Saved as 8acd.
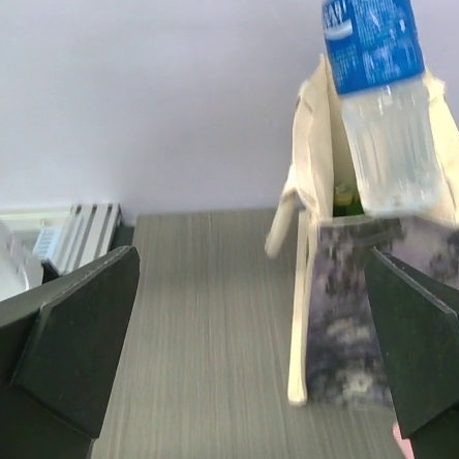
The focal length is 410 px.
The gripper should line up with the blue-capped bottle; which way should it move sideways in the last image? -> Right
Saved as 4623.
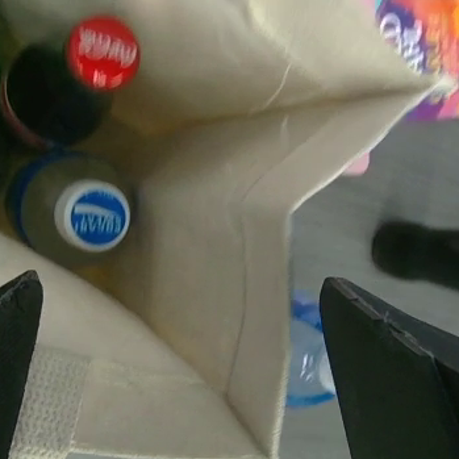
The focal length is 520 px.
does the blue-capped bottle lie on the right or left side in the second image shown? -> Left
